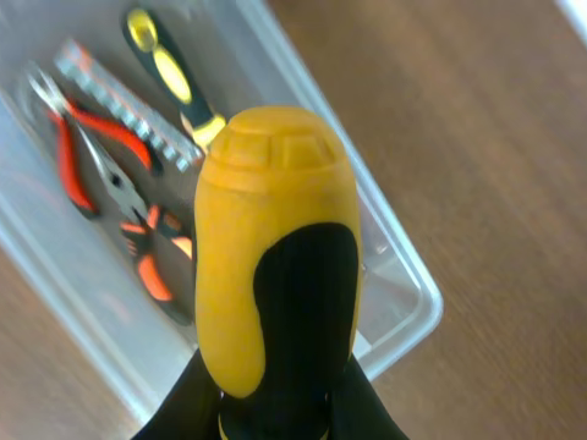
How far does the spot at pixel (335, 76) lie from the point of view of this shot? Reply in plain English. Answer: The z-distance from the camera to the spot at pixel (335, 76) is 32.2 cm.
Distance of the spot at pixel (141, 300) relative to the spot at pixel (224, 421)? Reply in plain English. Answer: The distance separating the spot at pixel (224, 421) and the spot at pixel (141, 300) is roughly 25.6 cm.
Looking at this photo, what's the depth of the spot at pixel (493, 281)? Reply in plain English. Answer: The spot at pixel (493, 281) lies at roughly 35.9 cm from the camera.
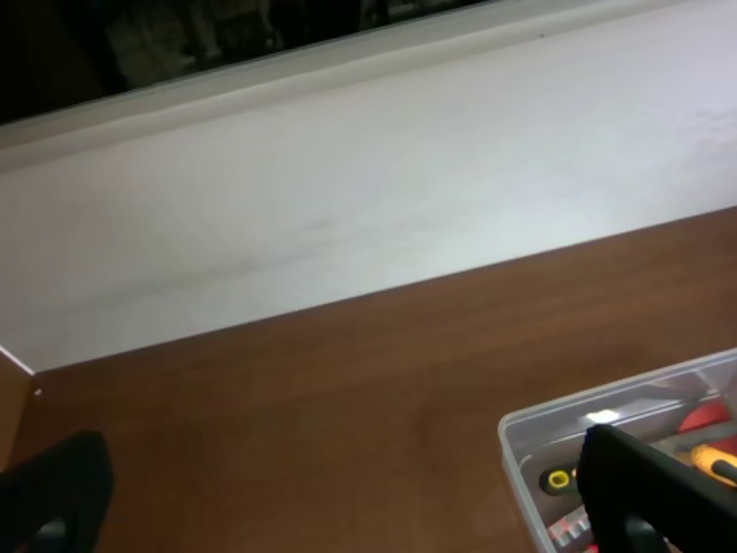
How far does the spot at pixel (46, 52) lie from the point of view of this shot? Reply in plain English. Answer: The z-distance from the camera to the spot at pixel (46, 52) is 49.6 cm.
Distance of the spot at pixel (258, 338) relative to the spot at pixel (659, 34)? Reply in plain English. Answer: The distance separating the spot at pixel (659, 34) and the spot at pixel (258, 338) is roughly 65.4 cm.
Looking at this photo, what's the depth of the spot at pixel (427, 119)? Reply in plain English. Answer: The spot at pixel (427, 119) lies at roughly 58.7 cm from the camera.
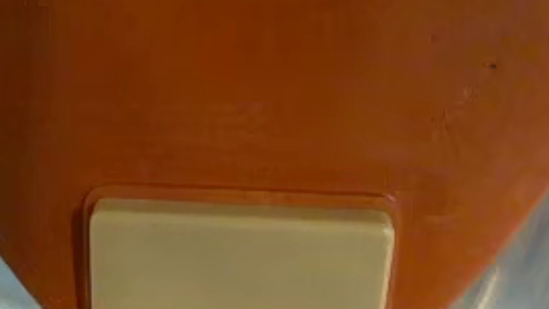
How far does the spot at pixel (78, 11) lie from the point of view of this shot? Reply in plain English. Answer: The z-distance from the camera to the spot at pixel (78, 11) is 7.2 cm.
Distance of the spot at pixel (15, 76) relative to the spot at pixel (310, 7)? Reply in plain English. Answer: The distance separating the spot at pixel (310, 7) and the spot at pixel (15, 76) is roughly 3.4 cm.
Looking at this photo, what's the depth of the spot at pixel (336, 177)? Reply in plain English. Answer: The spot at pixel (336, 177) lies at roughly 7.8 cm from the camera.
